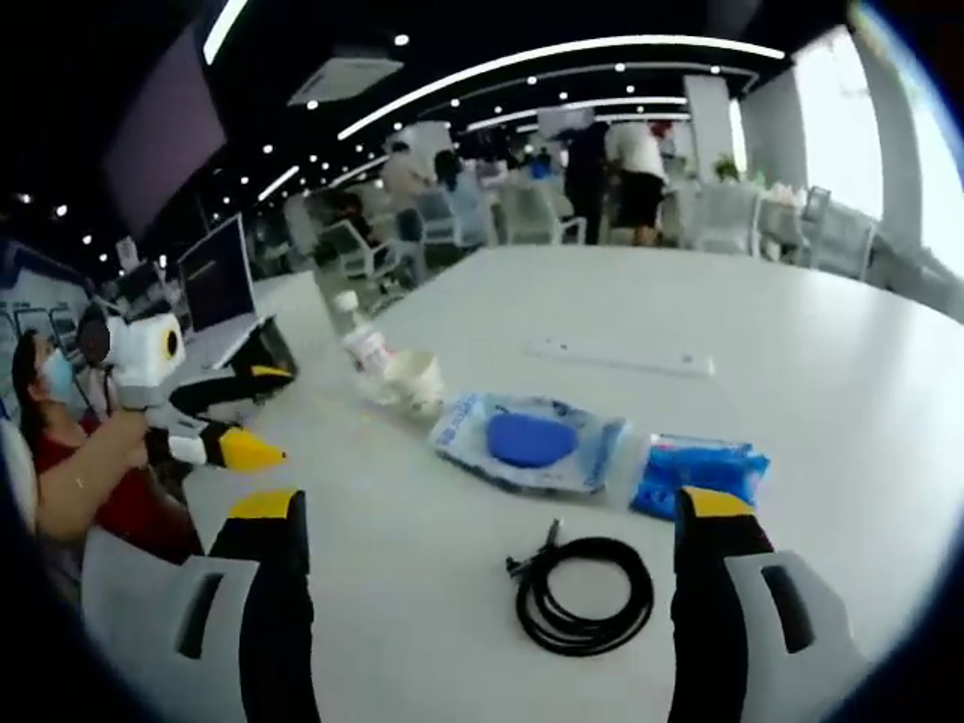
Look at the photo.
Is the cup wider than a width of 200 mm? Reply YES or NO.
NO
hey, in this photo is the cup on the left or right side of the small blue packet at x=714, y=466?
left
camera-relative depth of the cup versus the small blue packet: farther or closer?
farther
